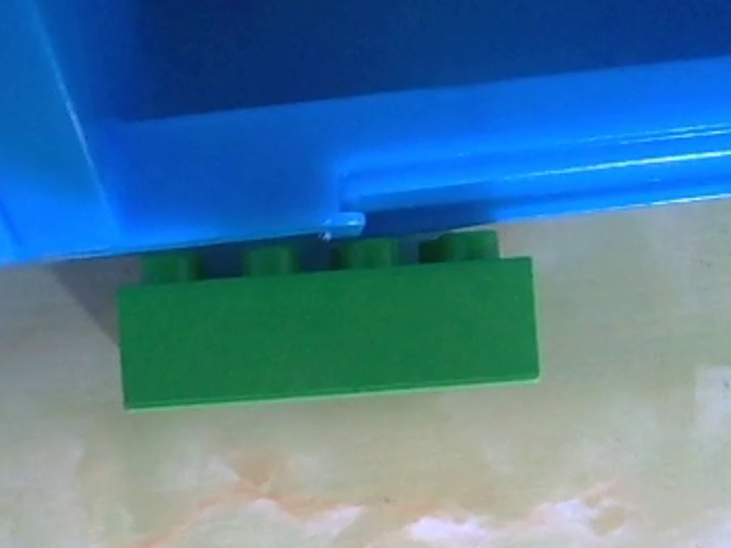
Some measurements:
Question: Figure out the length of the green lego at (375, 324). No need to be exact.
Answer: I'd guess 6 centimeters.

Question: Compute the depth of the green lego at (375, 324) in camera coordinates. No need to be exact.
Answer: Maybe 12 centimeters.

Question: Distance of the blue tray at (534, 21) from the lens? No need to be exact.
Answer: Somewhere near 15 centimeters.

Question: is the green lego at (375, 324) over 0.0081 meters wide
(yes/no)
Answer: Yes.

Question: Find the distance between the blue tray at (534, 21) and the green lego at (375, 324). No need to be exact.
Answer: Approximately 7 centimeters.

